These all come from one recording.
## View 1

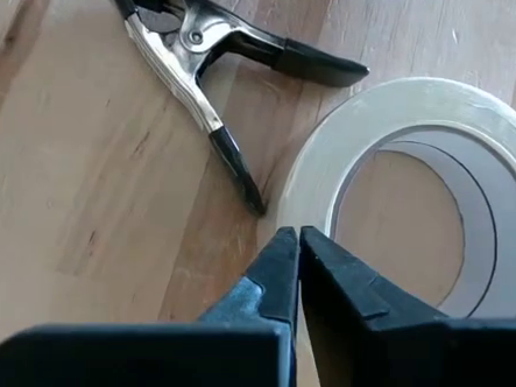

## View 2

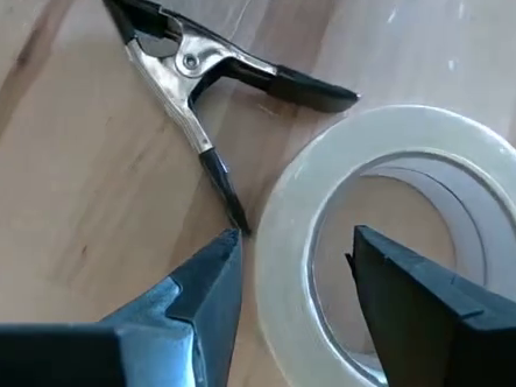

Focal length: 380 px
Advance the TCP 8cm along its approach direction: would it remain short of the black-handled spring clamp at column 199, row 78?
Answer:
no
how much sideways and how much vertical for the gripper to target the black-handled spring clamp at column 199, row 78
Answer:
left: 3.5cm / up: 4.1cm
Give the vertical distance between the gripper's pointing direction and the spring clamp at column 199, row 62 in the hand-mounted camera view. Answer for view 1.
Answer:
up: 4.7cm
